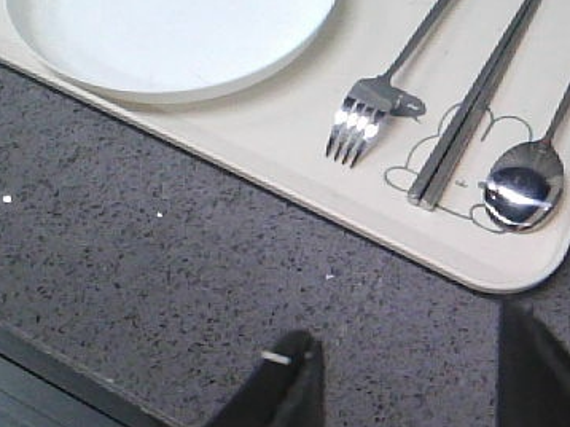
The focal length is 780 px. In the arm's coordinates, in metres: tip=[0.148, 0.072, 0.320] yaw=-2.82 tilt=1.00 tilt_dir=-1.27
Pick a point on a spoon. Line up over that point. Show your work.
Spoon: at (548, 131)
Spot straight below the gripper: below the picture
Offset right in the picture: about 0.077 m
Offset up in the picture: about 0.215 m
Picture right, in the arm's axes = (cos(yaw), sin(yaw)) = (cos(-2.82), sin(-2.82)) = (-0.949, -0.316)
Picture up, in the arm's axes = (-sin(yaw), cos(yaw)) = (0.316, -0.949)
Move = offset right * picture right + offset up * picture up = 0.077 * (-0.949, -0.316) + 0.215 * (0.316, -0.949) = (-0.005, -0.228) m
New position = tip + move = (0.148, 0.072) + (-0.005, -0.228) = (0.143, -0.156) m
Distance to move = sqrt((-0.005)^2 + (-0.228)^2) = 0.228 m
Already lined up (within 0.02 m)? 0.228 >= 0.02, so no
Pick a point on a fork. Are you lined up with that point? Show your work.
Fork: at (371, 97)
Spot straight below the gripper: below the picture
Offset right in the picture: about -0.015 m
Offset up in the picture: about 0.233 m
Picture right, in the arm's axes = (cos(yaw), sin(yaw)) = (cos(-2.82), sin(-2.82)) = (-0.949, -0.316)
Picture up, in the arm's axes = (-sin(yaw), cos(yaw)) = (0.316, -0.949)
Move = offset right * picture right + offset up * picture up = -0.015 * (-0.949, -0.316) + 0.233 * (0.316, -0.949) = (0.088, -0.216) m
New position = tip + move = (0.148, 0.072) + (0.088, -0.216) = (0.236, -0.144) m
Distance to move = sqrt(0.088^2 + (-0.216)^2) = 0.233 m
Lined up (within 0.02 m)? 0.233 >= 0.02, so no
